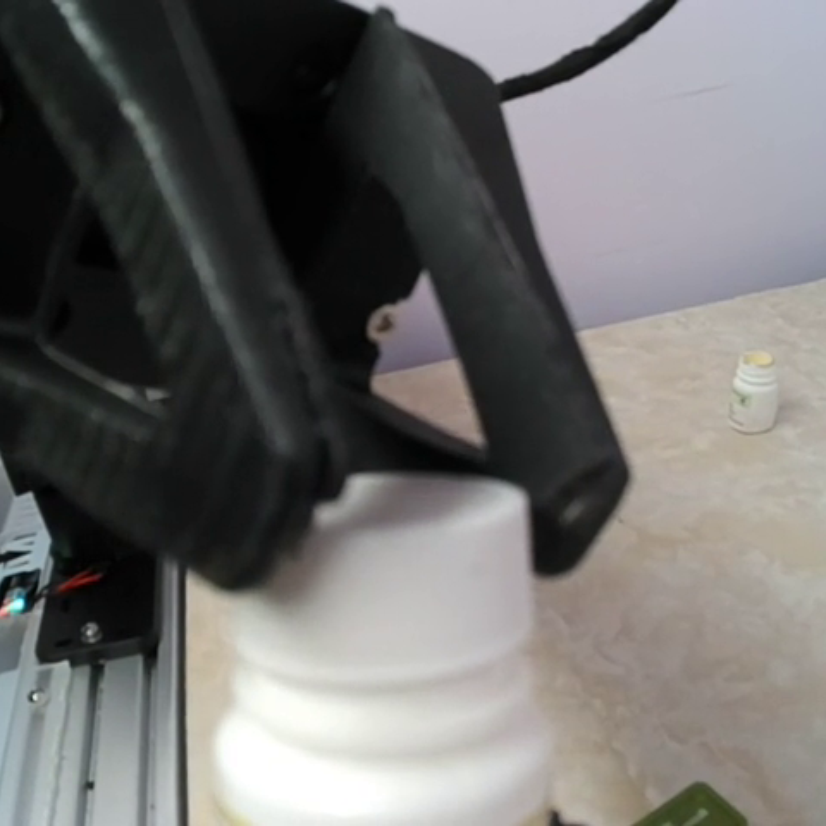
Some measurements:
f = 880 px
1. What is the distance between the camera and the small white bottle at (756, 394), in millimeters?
537 mm or so.
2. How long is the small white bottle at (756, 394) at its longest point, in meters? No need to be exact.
close to 0.05 m
